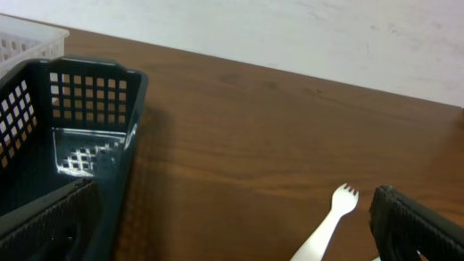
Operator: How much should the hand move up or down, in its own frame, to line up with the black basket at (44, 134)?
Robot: Down 10.3 centimetres
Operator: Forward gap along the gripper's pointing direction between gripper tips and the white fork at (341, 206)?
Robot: 17.9 centimetres
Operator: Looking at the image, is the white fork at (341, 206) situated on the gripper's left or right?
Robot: Right
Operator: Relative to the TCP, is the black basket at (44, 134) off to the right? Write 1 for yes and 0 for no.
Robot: 0
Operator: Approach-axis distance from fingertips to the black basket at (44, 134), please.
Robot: 21.0 centimetres
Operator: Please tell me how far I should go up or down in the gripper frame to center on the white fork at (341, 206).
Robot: Down 17.8 centimetres
